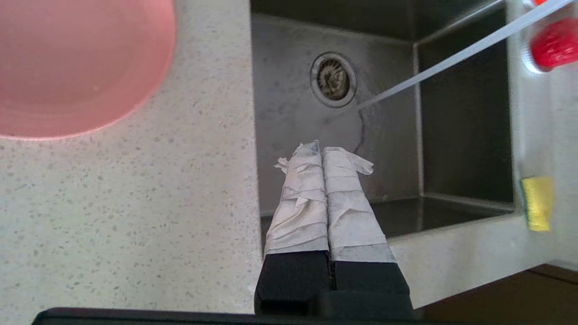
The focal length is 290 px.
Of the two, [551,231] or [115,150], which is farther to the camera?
[551,231]

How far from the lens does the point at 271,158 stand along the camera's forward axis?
55.8 cm

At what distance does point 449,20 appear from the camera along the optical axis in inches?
24.44

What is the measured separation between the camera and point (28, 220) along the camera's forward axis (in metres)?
0.227

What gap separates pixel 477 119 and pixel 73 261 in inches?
26.91

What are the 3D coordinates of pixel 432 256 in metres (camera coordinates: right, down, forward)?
(0.204, 0.130, 0.423)

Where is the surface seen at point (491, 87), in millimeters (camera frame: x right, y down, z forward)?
(390, -153, 570)

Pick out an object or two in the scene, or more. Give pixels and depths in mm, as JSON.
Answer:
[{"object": "sink", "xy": [289, 104], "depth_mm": 576}, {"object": "sponge", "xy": [537, 202], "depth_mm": 513}, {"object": "plate", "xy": [76, 63], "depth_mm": 238}]

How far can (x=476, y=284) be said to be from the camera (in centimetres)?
46.4

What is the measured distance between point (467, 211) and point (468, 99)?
234 mm

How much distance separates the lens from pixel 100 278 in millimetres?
247

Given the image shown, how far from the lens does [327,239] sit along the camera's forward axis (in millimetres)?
82

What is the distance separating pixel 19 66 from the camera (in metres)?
0.221

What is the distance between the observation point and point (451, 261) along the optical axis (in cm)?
44.0

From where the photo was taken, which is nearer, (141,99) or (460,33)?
(141,99)

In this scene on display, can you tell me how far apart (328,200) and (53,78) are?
0.844 ft

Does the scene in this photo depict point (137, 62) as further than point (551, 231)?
No

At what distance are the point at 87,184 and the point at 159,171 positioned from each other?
5.7cm
